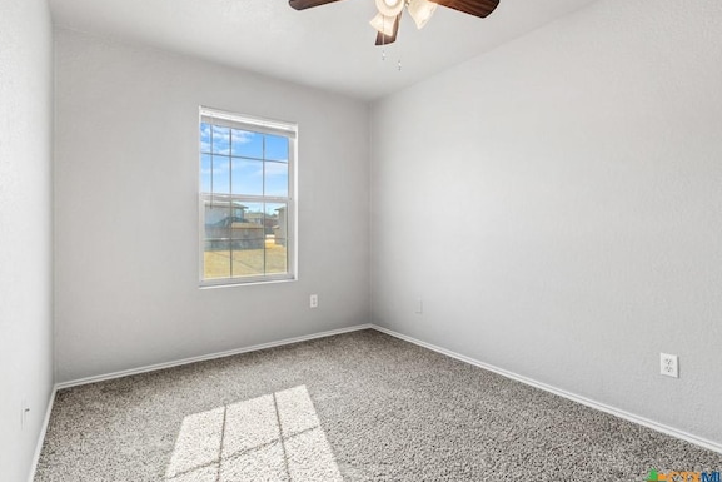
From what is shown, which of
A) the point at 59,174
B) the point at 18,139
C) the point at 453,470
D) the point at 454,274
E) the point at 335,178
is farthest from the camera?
the point at 335,178

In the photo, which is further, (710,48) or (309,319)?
(309,319)

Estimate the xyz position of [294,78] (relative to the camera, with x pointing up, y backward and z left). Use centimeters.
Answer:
(151, -360, 62)

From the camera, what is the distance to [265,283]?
3.62m

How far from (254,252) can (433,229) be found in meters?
1.68

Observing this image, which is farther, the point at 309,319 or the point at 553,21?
the point at 309,319

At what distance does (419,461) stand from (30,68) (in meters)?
2.60

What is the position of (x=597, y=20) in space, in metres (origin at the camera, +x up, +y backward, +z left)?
(1.35, -2.43, -1.45)

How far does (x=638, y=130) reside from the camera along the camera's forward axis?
2.28 meters

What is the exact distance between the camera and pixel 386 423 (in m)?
2.24

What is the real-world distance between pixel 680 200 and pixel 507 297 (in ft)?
4.03

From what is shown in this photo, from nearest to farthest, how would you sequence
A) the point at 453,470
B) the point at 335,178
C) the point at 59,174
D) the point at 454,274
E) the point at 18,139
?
the point at 18,139 → the point at 453,470 → the point at 59,174 → the point at 454,274 → the point at 335,178

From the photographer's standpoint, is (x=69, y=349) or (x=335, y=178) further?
(x=335, y=178)

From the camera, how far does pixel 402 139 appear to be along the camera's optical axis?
392cm

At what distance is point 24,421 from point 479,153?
3.19m

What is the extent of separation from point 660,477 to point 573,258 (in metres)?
1.24

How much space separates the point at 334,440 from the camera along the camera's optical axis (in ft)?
6.75

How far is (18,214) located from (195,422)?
55.3 inches

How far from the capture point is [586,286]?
2.53 metres

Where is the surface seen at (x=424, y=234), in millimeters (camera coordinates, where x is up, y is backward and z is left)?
(59, -3694, -598)

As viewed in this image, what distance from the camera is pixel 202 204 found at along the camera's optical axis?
328 centimetres

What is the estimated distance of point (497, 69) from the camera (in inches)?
119

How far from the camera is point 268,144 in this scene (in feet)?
12.1
